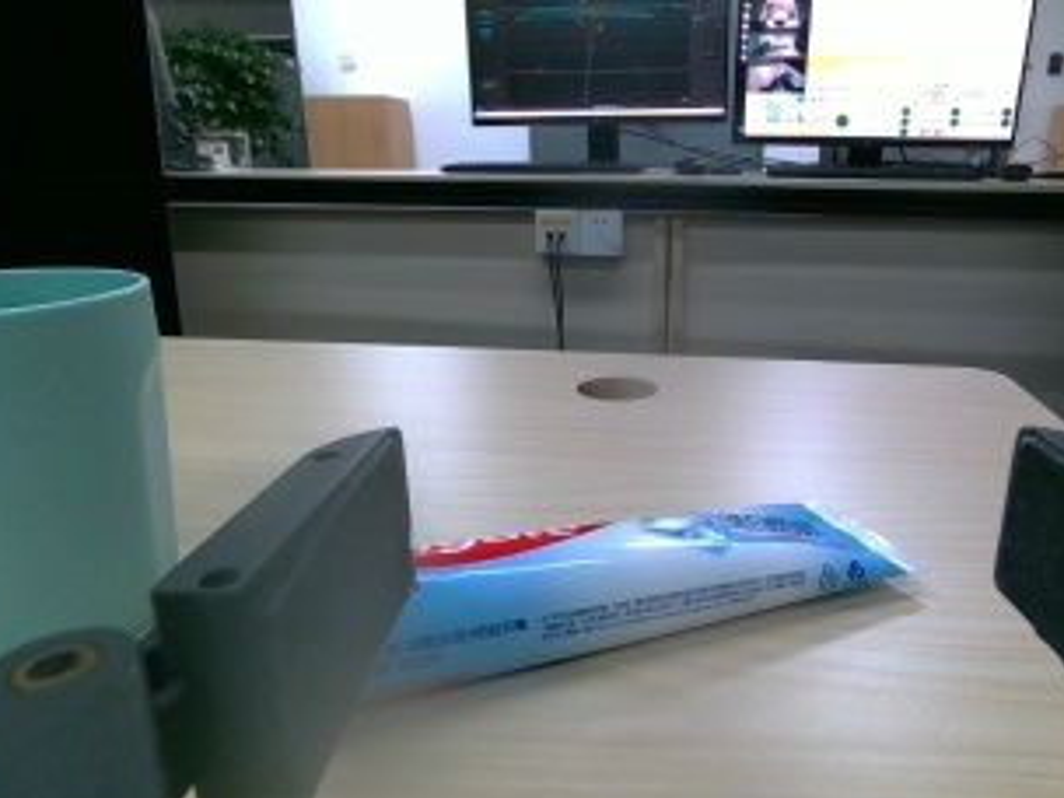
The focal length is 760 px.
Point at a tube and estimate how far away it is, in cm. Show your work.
Location: (635, 579)
Edges: (625, 520), (643, 638)
Span in pixels = sqrt((643 - 625)**2 + (638 - 520)**2) = 119 px
Actual span ~ 3.6 cm
Distance = focal length * actual span / span in pixels = 760 * 3.6 / 119 = 23.0 cm
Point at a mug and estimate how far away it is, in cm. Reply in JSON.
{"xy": [33, 456], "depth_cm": 18.6}
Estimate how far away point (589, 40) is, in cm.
167.5
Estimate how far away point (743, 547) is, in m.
0.233
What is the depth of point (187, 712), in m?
0.063
